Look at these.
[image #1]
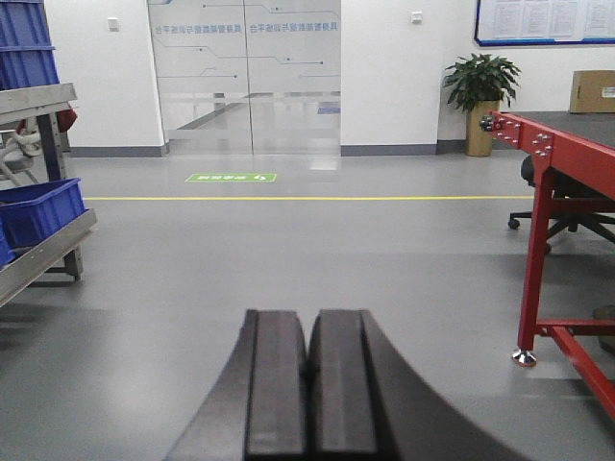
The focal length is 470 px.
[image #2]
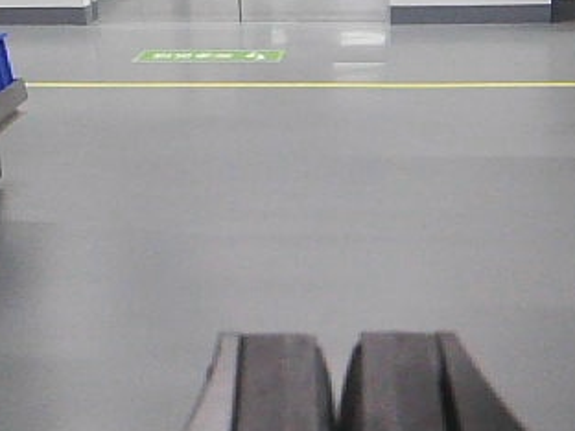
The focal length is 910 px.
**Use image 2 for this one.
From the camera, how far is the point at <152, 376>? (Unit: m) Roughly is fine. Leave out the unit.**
1.9

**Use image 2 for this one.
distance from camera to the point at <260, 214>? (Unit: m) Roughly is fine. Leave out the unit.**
2.7

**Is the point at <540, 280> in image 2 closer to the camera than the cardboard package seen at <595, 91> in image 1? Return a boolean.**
False

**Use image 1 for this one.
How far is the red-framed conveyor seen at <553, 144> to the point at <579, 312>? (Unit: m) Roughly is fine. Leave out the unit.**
0.9

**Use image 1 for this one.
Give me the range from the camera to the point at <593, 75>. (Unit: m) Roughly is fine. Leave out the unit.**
1.7

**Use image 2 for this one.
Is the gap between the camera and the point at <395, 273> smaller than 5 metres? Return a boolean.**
True

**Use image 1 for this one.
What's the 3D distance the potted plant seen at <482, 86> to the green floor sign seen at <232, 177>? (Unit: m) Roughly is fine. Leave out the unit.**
2.5

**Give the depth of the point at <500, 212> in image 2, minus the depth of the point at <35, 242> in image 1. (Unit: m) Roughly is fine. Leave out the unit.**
0.8

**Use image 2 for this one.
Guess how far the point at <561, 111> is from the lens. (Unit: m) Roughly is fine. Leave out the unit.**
3.6

